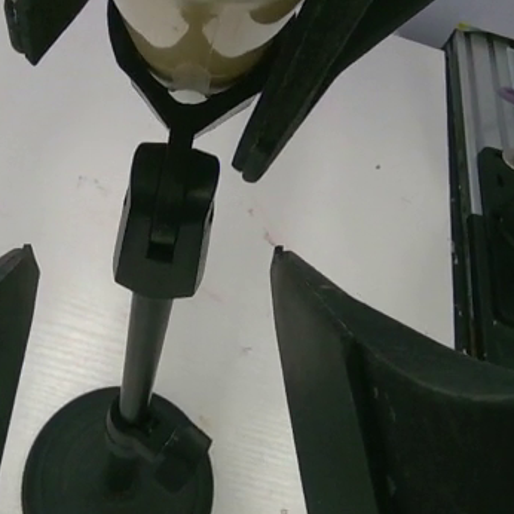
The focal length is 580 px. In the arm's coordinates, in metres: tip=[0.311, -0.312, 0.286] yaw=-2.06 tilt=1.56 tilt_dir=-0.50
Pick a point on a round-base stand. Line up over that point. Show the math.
Round-base stand: pixel (70, 502)
Going straight down, the gripper lands at: (152, 264)
Gap right in the picture ≈ -0.019 m
Gap up in the picture ≈ -0.008 m
Picture right, in the arm's axes = (cos(yaw), sin(yaw)) = (cos(-2.06), sin(-2.06)) = (-0.470, -0.883)
Picture up, in the arm's axes = (-sin(yaw), cos(yaw)) = (0.883, -0.470)
Move = gap right · picture right + gap up · picture up = -0.019 · (-0.470, -0.883) + (-0.008) · (0.883, -0.470) = (0.002, 0.021) m
Target = tip + move = (0.311, -0.312) + (0.002, 0.021) = (0.313, -0.291) m
Length of the move = √(0.002² + 0.021²) = 0.021 m
Lined up to begin with (within 0.02 m)? 0.021 ≥ 0.02, so no
